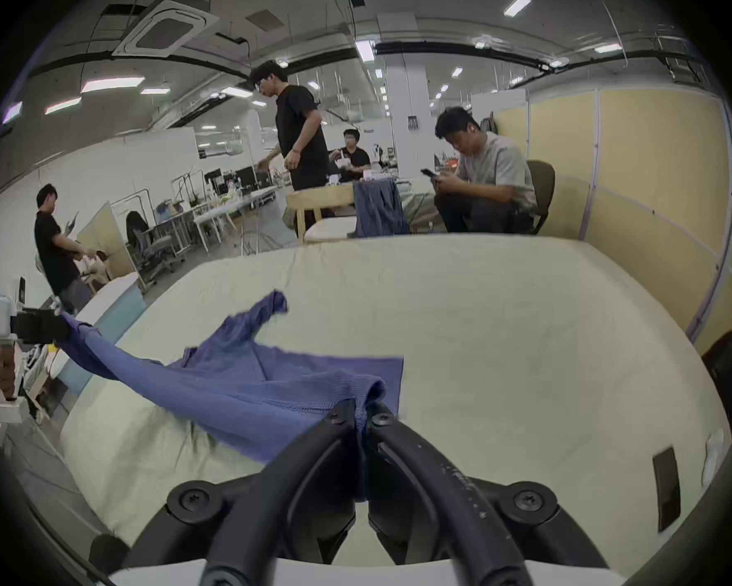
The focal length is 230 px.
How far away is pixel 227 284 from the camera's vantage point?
78.6cm

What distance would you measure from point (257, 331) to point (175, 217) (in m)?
3.811

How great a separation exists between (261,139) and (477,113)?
22.202 feet

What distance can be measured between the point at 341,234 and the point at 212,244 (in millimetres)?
3532

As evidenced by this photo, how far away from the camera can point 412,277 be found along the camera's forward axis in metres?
0.649

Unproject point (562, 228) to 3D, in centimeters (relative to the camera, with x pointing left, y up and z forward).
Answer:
(-142.0, 48.3, 127.2)

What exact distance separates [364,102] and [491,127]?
5.314 m

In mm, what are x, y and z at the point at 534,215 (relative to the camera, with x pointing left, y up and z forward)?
(-975, 456, 1085)

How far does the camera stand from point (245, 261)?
3.130ft

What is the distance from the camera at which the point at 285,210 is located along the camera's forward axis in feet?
6.497

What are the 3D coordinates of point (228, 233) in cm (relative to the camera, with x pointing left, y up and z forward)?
(263.6, 116.2, 391.4)

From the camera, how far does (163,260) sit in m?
2.822

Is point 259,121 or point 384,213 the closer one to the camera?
point 384,213

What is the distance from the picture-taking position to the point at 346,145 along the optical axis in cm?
269.5

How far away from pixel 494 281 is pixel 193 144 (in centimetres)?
746.2

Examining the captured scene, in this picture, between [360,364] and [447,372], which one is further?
[360,364]

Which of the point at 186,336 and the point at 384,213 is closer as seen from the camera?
the point at 186,336

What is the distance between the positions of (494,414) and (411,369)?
0.161m

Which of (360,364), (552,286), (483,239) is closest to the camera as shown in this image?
(360,364)

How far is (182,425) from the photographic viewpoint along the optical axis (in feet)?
1.040

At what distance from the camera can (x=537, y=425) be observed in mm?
250

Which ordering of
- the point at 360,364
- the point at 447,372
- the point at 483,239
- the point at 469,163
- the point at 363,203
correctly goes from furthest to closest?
the point at 469,163
the point at 363,203
the point at 483,239
the point at 360,364
the point at 447,372

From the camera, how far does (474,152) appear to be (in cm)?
103.3
